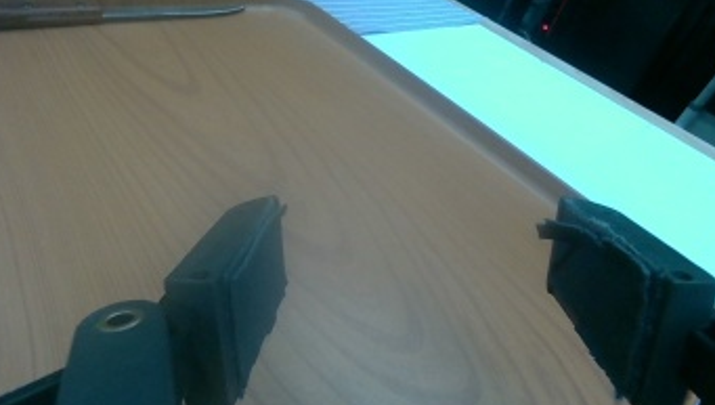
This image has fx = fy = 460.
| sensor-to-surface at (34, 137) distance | 20.4cm |
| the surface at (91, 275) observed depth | 15.9cm |
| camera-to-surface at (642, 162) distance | 33.1cm |
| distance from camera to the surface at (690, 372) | 6.7cm |
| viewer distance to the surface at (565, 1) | 176.3cm |
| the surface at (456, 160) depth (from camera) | 26.4cm |
